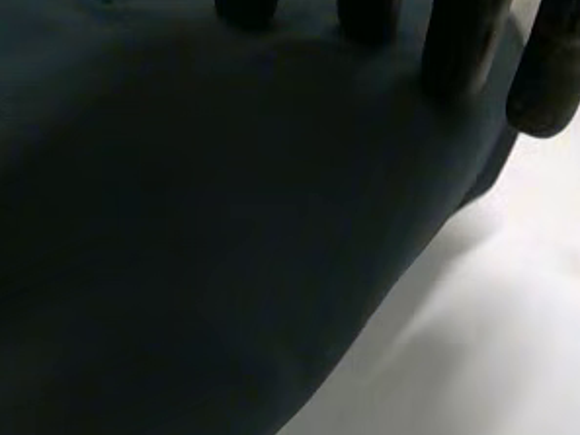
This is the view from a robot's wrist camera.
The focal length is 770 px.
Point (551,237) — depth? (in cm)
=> 28.8cm
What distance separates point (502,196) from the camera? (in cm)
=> 30.9cm
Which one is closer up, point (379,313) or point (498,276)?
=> Point (379,313)
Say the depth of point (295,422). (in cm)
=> 16.5cm
